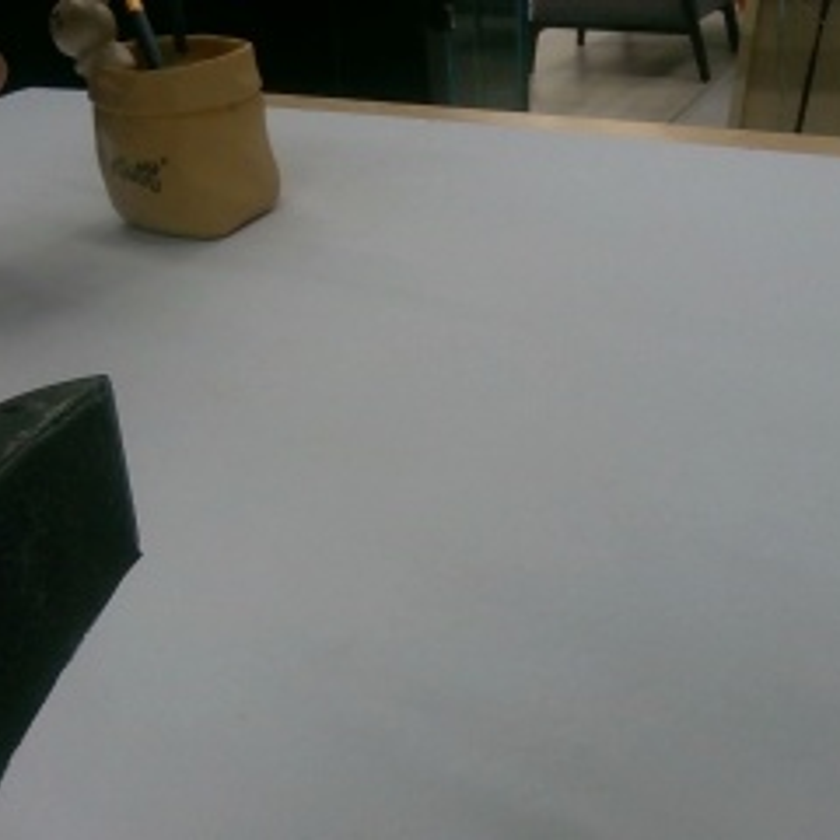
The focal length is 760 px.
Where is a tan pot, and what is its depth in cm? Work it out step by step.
Pixel: (183, 138)
Edges: (98, 158), (262, 125)
Size in pixels = sqrt((262 - 98)^2 + (158 - 125)^2) = 167 px
True size: about 7.8 cm
Distance from the camera = focal length * true size / size in pixels = 760 * 7.8 / 167 = 35.5 cm
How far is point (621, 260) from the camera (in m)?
0.316
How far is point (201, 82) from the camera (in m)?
0.323
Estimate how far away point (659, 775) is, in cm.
14.2
